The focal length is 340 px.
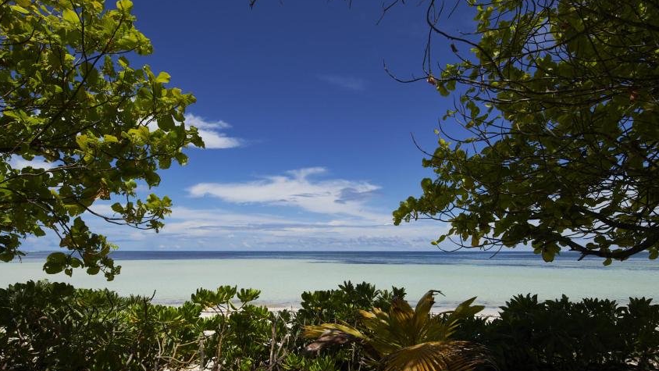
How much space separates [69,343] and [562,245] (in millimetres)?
5471

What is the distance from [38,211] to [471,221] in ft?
14.2

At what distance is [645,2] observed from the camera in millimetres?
2412

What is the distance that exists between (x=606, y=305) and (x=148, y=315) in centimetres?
558

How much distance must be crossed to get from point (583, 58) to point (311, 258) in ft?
255

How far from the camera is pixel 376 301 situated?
4.60 meters

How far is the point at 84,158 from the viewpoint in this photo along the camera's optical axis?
2.30 meters

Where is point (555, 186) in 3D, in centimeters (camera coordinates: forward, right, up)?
(364, 228, -1)

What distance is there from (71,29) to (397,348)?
3440 mm

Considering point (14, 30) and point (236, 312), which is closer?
point (14, 30)

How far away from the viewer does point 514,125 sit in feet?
11.9

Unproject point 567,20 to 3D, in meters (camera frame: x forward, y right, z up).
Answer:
(2.77, 1.83, 1.28)

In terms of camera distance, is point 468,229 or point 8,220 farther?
point 468,229

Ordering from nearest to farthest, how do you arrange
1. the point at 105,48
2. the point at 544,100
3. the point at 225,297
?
1. the point at 105,48
2. the point at 544,100
3. the point at 225,297

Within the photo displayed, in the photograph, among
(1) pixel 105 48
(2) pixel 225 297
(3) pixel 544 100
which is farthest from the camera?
(2) pixel 225 297

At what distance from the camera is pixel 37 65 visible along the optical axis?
7.47 ft

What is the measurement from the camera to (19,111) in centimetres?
227

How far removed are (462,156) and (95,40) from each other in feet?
12.7

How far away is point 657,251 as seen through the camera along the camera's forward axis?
13.5 feet

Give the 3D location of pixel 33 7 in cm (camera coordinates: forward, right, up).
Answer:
(224, -205, 123)

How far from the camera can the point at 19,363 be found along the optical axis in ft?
11.2

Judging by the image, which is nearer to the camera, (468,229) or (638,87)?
(638,87)

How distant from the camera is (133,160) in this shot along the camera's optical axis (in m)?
2.44
